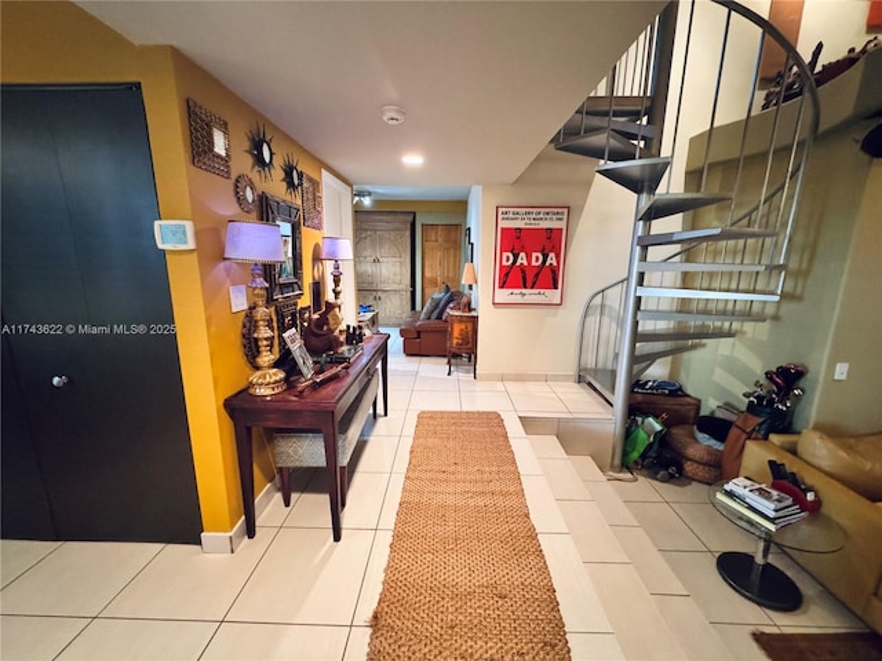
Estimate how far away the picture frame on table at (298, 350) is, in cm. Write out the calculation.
Edge pixels: (288, 329), (312, 378)
Physical size ≈ 29.0 cm
Size in the image = √((312 − 288)² + (378 − 329)²) = 55 px
Focal length ≈ 330 px
Depth = focal length × physical size ÷ size in the image = 330 × 29.0 ÷ 55 = 174.0 cm
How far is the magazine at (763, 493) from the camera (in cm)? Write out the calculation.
Edge pixels: (729, 481), (787, 508)
Physical size ≈ 35.6 cm
Size in the image = √((787 − 729)² + (508 − 481)²) = 64 px
Depth = focal length × physical size ÷ size in the image = 330 × 35.6 ÷ 64 = 183.6 cm
